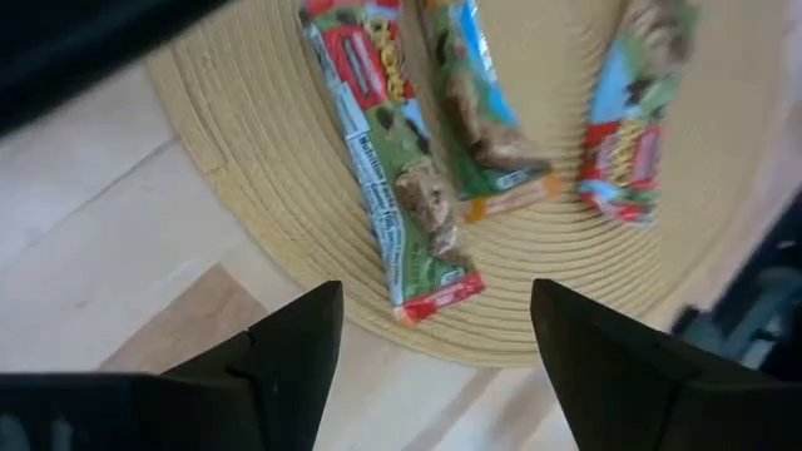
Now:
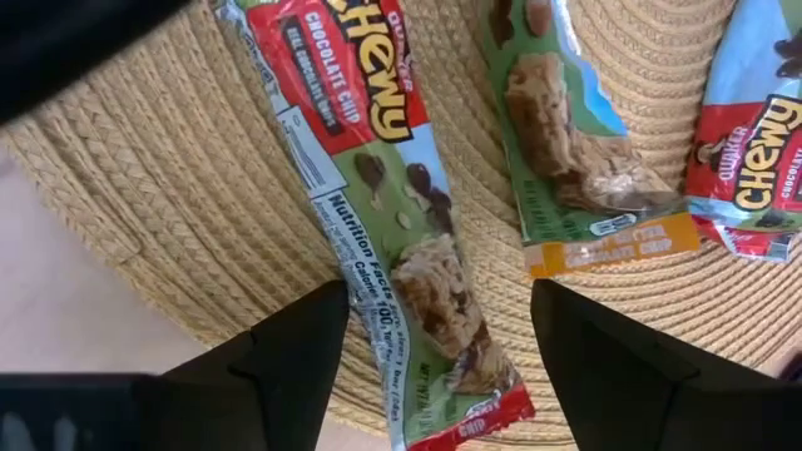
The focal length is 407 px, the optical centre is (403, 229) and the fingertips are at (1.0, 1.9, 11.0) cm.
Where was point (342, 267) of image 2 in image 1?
[362, 189]
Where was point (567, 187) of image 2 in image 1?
[479, 153]
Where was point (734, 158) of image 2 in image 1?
[607, 154]
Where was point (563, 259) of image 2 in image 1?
[485, 209]
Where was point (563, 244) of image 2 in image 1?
[484, 199]
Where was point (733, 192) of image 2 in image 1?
[608, 175]
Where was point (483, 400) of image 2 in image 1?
[451, 270]
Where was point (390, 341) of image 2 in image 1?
[392, 237]
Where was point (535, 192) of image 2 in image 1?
[464, 158]
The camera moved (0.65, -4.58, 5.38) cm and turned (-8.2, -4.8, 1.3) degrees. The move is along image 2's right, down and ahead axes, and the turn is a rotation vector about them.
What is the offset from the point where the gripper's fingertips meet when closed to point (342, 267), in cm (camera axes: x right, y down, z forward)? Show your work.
Match in image 1: (362, 189)
Lens distortion: small
Without the rotation = (362, 189) rotated by (8.2, 4.8, -1.3) degrees = (394, 130)
Shift in y = 130 - 267 = -137 px
Pixels from centre = 130 - 229 = -99 px
Depth = (focal length × move down - pixels from centre × move ahead) / shift = (407 × (-4.58) - (-99) × 5.38) / (-137) = (-1864.06 - (-532.62)) / (-137) = -1331.44 / (-137) = 9.7 cm
Right of the camera = (x - centre x) × depth / focal length = (342 - 403) × 9.7 / 407 = -1.5 cm
Down from the camera = (y - centre y) × depth / focal length = (267 - 229) × 9.7 / 407 = 0.9 cm
From the fingertips = (right, down, depth) - fingertips = (-1.5, 0.9, 9.7) - (1.0, 1.9, 11.0) = (-2.5, -1.0, -1.3) cm
Between the fingers? maybe
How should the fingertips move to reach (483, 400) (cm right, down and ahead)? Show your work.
Match in image 1: (451, 270)
Lens distortion: small
Without the rotation = (451, 270) rotated by (8.2, 4.8, -1.3) degrees = (486, 210)
Shift in y = 210 - 400 = -190 px
Pixels from centre = 210 - 229 = -19 px
Depth = (focal length × move down - pixels from centre × move ahead) / shift = (407 × (-4.58) - (-19) × 5.38) / (-190) = (-1864.06 - (-102.22)) / (-190) = -1761.84 / (-190) = 9.3 cm
Right of the camera = (x - centre x) × depth / focal length = (483 - 403) × 9.3 / 407 = 1.8 cm
Down from the camera = (y - centre y) × depth / focal length = (400 - 229) × 9.3 / 407 = 3.9 cm
From the fingertips = (right, down, depth) - fingertips = (1.8, 3.9, 9.3) - (1.0, 1.9, 11.0) = (0.8, 2.0, -1.7) cm
Between the fingers? maybe
